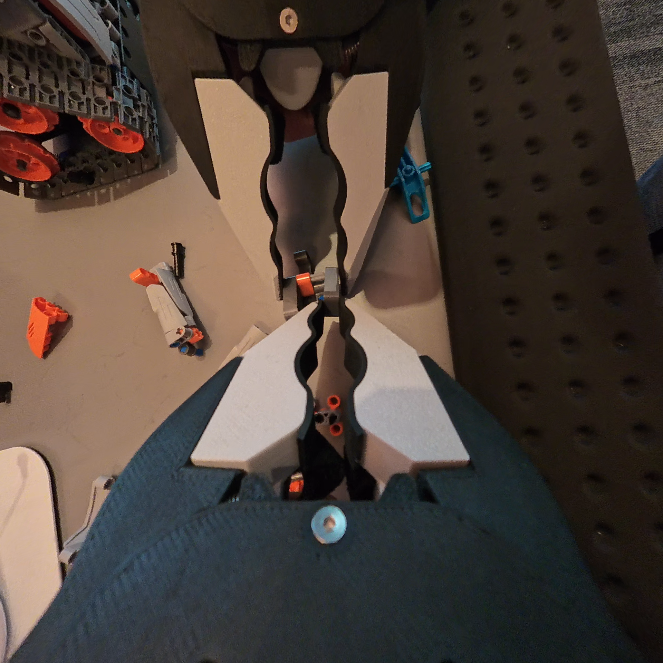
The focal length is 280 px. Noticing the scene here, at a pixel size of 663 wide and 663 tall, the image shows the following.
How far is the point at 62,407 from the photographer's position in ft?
0.670

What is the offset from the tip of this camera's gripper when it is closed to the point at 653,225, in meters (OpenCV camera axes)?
(0.208, -0.053, 0.029)

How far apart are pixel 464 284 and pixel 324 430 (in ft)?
0.389

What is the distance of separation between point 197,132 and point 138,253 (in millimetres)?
137

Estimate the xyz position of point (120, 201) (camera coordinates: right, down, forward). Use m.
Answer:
(-0.163, -0.100, 0.215)

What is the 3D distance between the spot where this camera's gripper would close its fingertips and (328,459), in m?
0.095

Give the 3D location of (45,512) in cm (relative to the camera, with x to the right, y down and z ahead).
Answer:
(-19.9, 12.6, 19.4)

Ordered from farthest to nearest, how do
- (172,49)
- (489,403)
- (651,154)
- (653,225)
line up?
(651,154)
(653,225)
(489,403)
(172,49)

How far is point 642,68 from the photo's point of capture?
0.885 metres

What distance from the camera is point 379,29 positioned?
96 mm

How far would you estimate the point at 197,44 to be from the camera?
0.094 m

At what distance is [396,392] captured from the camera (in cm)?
8.1

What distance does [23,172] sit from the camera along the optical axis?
8.25 inches

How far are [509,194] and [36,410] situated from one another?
0.347 metres

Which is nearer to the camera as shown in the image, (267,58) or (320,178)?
(267,58)

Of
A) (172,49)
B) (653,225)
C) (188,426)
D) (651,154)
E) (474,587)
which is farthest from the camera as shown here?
(651,154)

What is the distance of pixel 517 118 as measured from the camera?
153 mm

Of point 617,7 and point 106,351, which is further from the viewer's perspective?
point 617,7

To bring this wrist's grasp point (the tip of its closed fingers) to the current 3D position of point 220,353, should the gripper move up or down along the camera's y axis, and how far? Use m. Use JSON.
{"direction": "down", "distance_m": 0.030}

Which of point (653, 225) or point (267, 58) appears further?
point (653, 225)

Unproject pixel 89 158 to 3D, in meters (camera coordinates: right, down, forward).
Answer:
(-0.188, -0.134, 0.216)

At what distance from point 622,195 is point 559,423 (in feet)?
0.392

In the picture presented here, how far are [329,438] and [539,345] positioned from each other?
125mm

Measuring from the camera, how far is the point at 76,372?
0.205 metres

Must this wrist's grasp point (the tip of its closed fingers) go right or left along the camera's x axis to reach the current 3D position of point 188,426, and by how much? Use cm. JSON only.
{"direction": "left", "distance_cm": 3.7}

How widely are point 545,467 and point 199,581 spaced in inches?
6.10

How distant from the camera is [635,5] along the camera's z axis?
0.908m
